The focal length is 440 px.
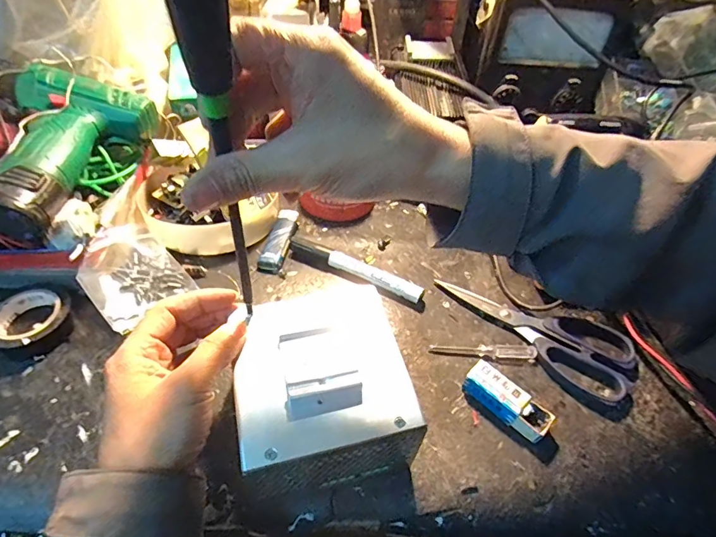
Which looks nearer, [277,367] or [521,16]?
[277,367]

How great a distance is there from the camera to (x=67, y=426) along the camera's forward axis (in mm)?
321

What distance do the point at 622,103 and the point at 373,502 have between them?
47.3 cm

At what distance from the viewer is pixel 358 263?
42.4 cm

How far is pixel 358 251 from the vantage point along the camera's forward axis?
0.46 meters

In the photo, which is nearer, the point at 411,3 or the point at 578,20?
the point at 578,20

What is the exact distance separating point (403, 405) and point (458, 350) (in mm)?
133

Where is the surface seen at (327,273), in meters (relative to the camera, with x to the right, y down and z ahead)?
(-0.030, 0.005, 0.429)

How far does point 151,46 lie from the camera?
18.28 inches

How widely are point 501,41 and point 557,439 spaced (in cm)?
47.6

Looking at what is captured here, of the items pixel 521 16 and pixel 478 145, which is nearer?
pixel 478 145

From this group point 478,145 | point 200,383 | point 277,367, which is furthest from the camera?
point 277,367

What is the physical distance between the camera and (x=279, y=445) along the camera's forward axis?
247 millimetres

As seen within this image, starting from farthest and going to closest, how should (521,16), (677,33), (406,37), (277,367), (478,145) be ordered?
1. (406,37)
2. (521,16)
3. (677,33)
4. (277,367)
5. (478,145)

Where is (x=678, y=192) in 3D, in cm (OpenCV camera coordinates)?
(15.4, -3.7, 21.2)

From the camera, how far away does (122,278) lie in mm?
383

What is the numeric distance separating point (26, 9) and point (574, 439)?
61.9 centimetres

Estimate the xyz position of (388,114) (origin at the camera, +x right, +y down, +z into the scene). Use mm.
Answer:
(14, -69, 198)

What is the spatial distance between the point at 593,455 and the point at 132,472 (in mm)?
310

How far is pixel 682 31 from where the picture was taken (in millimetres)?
482

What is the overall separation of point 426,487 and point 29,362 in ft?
1.05

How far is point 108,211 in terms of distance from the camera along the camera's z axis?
15.77 inches

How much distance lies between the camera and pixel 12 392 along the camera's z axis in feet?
1.10
